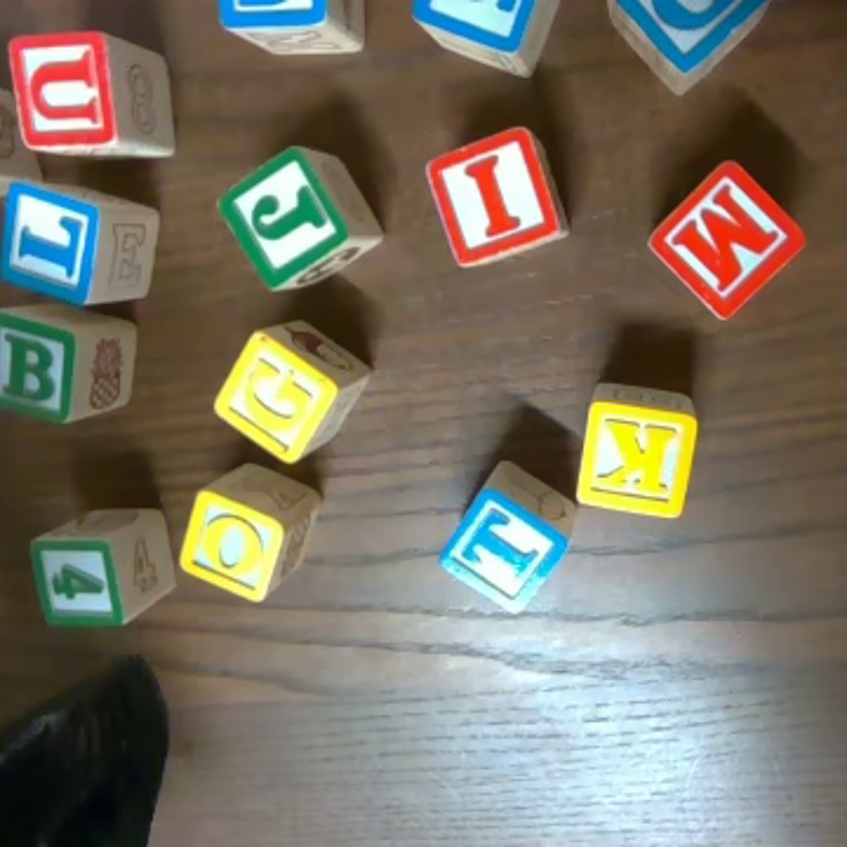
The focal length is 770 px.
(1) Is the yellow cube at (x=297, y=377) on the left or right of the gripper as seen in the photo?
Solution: Left.
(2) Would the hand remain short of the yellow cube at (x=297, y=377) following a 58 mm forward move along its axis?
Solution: Yes.
